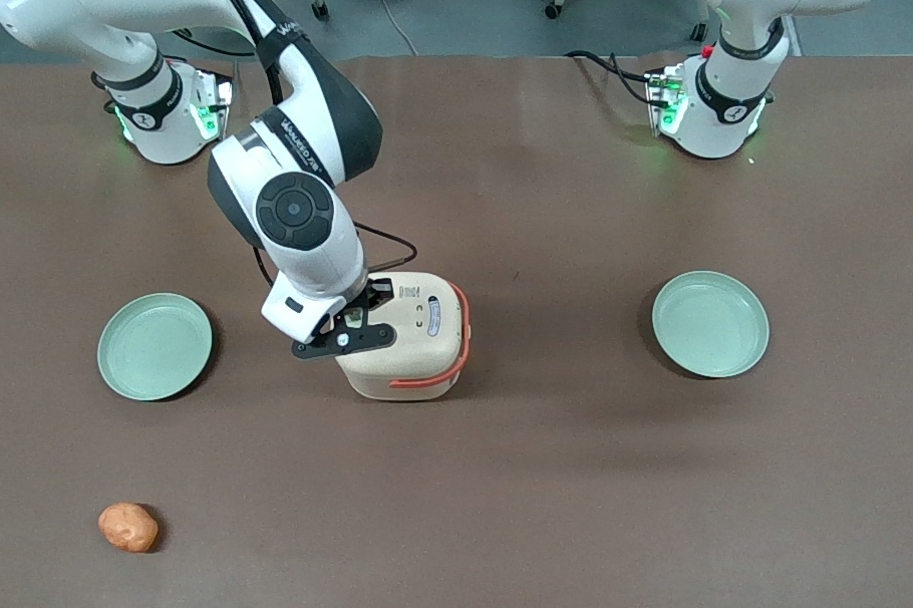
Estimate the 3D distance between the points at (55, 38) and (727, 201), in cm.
114.9
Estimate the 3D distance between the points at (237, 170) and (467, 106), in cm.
82.8
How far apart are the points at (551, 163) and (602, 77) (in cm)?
23.7
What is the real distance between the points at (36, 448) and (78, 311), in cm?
25.5
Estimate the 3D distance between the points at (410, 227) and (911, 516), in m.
0.96
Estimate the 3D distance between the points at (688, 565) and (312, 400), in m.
0.66
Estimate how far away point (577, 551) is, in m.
1.02
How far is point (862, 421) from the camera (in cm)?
109.1
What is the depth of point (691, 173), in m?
1.26
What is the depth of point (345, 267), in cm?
65.0
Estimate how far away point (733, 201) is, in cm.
123.9
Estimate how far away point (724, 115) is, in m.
1.16
